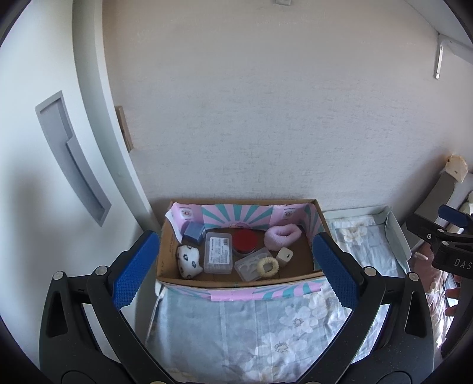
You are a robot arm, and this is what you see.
Tell me the coordinates of the fluffy pink cloth roll in the camera's frame of reference, where the axes are x right, y down, z forward, in centimeters.
Answer: (9.0, 8.8, 36.7)
